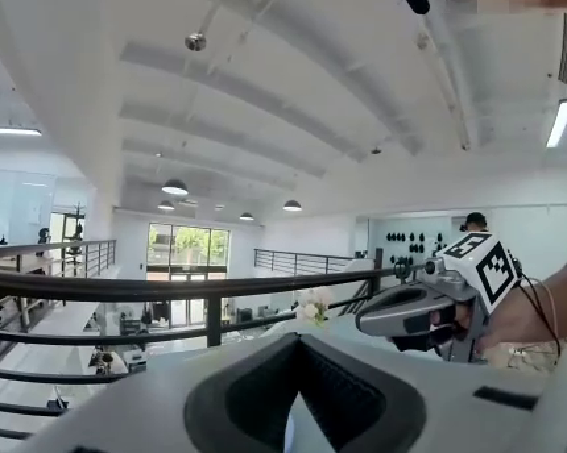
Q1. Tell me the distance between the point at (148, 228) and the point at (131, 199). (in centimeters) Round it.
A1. About 109 centimeters, straight-line.

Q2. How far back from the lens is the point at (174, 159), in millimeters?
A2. Roughly 4857 millimeters from the viewpoint.

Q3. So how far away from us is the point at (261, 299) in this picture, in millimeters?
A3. The point at (261, 299) sits about 6756 millimeters away.

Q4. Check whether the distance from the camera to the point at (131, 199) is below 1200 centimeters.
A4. yes

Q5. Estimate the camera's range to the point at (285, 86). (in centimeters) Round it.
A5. Close to 298 centimeters.

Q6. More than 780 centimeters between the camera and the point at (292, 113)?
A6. no

